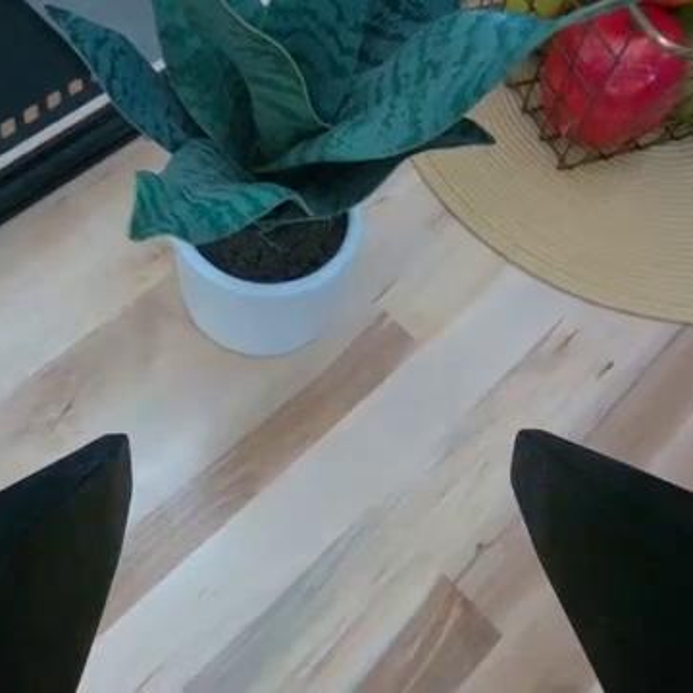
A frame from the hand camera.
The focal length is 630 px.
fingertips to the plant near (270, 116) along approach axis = 142 millimetres
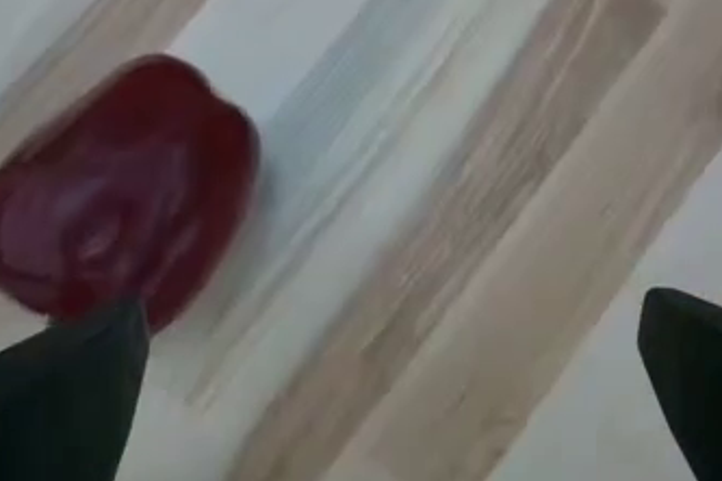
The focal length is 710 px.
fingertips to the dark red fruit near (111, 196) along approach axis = 75 millimetres
